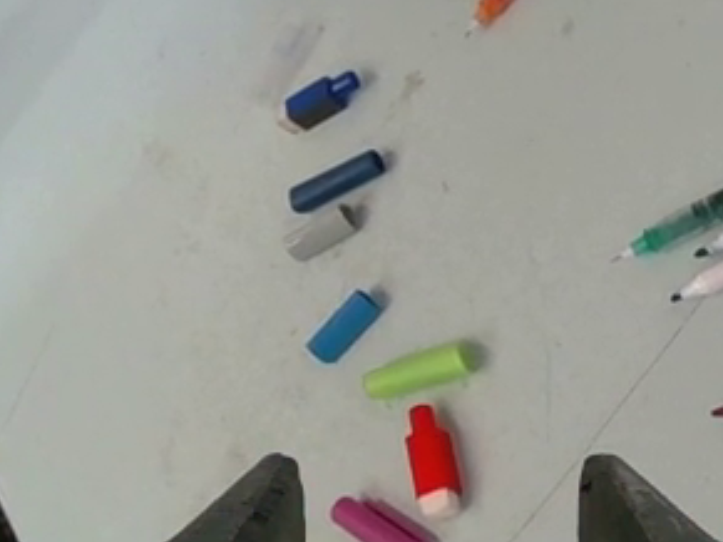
Depth estimate for point (x=262, y=500), please. Round it.
About 12 centimeters

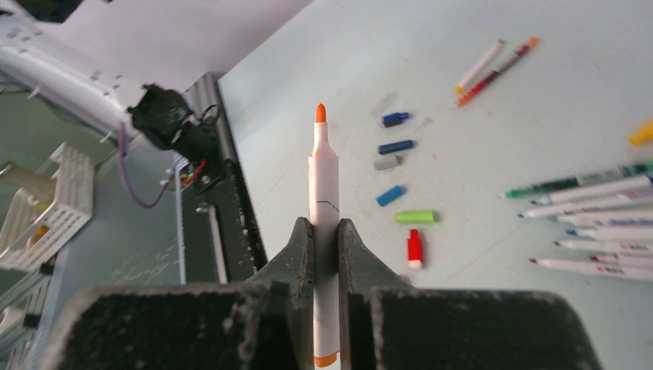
Depth estimate for point (x=534, y=336), please. Round it.
About 3 centimeters

